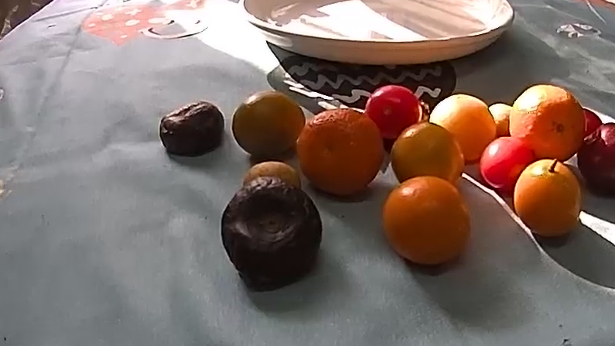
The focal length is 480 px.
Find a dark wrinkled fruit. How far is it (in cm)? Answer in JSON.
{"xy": [271, 224], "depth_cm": 20.4}
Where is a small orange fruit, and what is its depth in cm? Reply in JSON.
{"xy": [546, 115], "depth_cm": 23.5}
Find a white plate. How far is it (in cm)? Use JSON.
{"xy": [361, 14], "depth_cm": 44.1}
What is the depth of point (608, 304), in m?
0.19
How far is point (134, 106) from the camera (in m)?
0.33
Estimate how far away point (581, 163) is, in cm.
24.7
